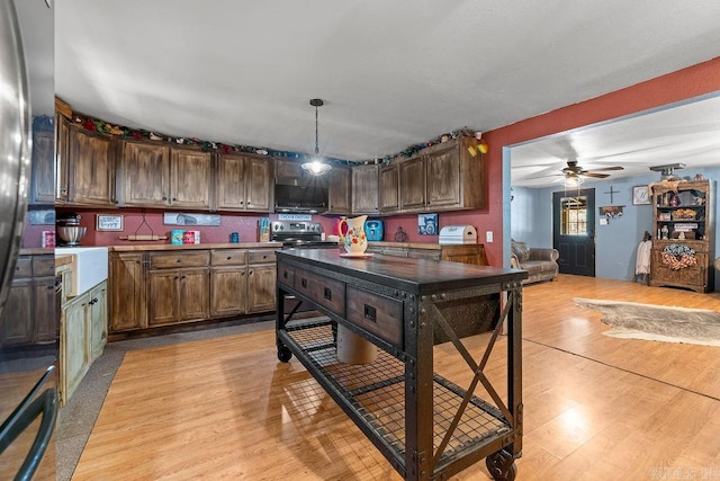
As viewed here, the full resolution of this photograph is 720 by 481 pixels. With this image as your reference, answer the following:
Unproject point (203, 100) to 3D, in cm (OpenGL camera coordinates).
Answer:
(-136, 121, -280)

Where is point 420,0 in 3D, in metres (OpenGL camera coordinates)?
(0.30, 1.21, -1.62)

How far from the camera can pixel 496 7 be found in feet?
5.44

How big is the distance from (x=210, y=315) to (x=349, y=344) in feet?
7.07

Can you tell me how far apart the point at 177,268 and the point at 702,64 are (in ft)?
15.6

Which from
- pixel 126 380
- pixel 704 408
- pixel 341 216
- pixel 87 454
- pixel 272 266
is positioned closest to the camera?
pixel 87 454

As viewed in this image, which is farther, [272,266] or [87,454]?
[272,266]

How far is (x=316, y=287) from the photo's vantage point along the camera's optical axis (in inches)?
74.9

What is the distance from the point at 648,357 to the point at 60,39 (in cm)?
487

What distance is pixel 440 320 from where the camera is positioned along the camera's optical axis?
118cm

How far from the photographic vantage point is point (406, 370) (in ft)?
3.93

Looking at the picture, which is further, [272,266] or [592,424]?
[272,266]

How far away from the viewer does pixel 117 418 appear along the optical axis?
6.23 feet

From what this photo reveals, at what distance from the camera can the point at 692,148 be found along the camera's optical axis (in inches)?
180

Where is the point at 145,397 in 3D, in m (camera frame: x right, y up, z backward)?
(-1.43, -1.04, -2.15)

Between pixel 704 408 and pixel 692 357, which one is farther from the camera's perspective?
pixel 692 357

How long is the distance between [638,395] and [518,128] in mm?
2511

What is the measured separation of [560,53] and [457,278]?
1.82m

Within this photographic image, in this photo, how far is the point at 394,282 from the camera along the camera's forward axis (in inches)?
48.7

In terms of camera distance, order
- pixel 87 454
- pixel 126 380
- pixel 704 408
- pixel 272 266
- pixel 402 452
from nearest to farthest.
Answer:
pixel 402 452, pixel 87 454, pixel 704 408, pixel 126 380, pixel 272 266

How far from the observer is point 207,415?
195 centimetres

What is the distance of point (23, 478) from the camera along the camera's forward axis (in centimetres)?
51

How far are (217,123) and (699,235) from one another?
830cm
